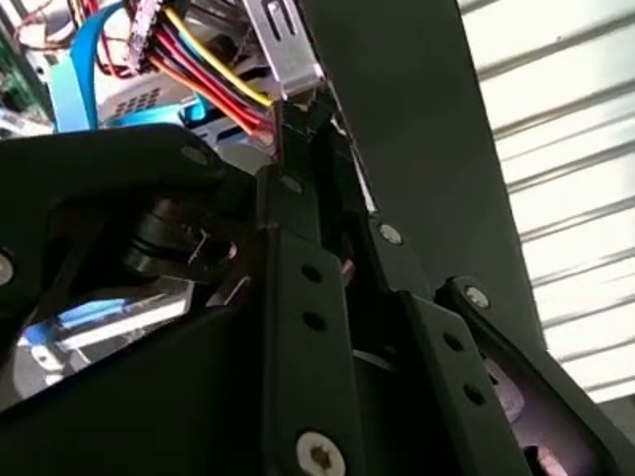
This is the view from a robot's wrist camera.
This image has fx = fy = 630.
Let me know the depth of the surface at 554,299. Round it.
0.45 m

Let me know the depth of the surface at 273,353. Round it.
0.08 m

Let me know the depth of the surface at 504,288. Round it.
0.21 m

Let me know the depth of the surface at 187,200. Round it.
0.11 m

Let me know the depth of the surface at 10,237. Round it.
0.07 m

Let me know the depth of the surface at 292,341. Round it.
0.08 m

